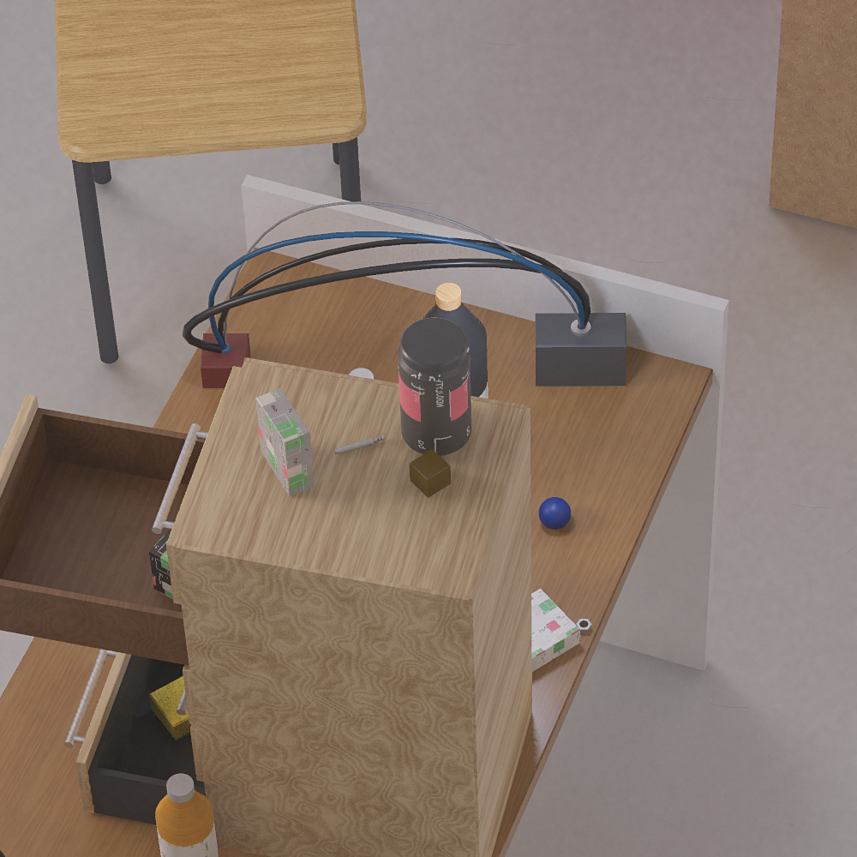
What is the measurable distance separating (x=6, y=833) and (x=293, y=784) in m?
0.38

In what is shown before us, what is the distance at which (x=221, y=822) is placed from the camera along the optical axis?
406.1 centimetres

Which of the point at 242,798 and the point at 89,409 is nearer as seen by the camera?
the point at 242,798

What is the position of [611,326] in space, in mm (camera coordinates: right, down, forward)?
(229, -127, 4498)

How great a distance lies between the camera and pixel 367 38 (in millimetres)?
5881

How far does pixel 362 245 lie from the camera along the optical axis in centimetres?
441.3

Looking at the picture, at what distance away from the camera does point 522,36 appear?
5.88 metres

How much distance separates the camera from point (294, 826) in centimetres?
403.0

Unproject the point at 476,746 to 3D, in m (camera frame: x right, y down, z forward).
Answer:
(0.052, 0.338, 3.832)

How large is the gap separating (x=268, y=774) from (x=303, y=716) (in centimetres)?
13.2

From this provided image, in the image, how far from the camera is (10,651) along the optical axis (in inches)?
200.22

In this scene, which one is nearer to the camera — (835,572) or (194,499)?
(194,499)

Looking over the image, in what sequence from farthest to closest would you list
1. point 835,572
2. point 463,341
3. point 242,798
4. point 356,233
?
1. point 835,572
2. point 356,233
3. point 242,798
4. point 463,341

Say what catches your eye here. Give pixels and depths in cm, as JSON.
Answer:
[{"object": "jar", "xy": [434, 386], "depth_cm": 366.7}, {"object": "bottle", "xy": [185, 821], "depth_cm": 395.1}]

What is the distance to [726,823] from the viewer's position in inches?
191.57

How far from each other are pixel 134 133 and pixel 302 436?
1523 mm

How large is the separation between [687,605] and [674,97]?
3.749 ft

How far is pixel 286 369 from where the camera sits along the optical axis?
3841 millimetres
